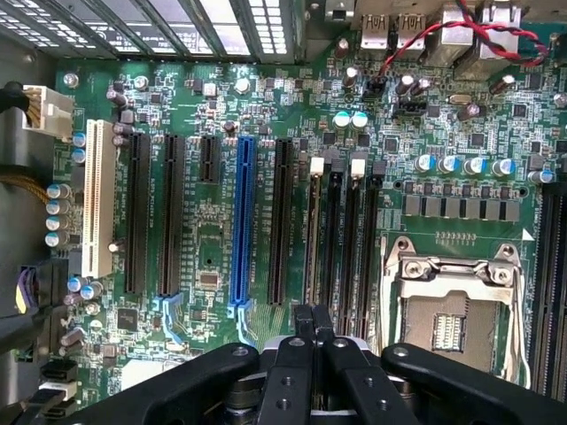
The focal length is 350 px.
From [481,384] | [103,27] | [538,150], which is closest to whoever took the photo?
[481,384]

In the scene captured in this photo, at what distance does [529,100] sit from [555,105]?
0.013 metres

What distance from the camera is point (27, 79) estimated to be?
19.0cm

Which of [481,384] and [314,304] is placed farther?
[314,304]

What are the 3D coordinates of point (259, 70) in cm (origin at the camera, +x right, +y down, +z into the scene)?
(-1.3, -8.1, 19.3)

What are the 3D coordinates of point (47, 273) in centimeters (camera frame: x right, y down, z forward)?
(-12.7, 3.1, 18.6)

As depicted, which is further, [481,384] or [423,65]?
[423,65]

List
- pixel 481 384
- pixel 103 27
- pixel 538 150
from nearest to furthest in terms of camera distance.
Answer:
pixel 481 384
pixel 103 27
pixel 538 150

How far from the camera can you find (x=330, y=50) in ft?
0.624

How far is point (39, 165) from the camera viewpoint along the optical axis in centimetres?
19.8

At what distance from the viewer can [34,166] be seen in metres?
0.196

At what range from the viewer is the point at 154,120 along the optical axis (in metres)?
0.197

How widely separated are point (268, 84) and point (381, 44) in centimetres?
6.1

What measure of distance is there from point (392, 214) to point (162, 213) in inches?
4.98

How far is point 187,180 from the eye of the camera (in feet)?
0.649

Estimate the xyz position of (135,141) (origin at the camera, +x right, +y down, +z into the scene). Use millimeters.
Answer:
(-81, -41, 190)

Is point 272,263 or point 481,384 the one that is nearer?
point 481,384

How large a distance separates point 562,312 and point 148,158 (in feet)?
0.781

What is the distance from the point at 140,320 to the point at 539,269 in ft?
0.736

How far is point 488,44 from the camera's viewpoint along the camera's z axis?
15.6cm

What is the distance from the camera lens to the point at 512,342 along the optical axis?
0.187 meters

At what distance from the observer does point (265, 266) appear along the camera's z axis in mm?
197

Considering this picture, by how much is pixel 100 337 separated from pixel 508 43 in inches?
10.32
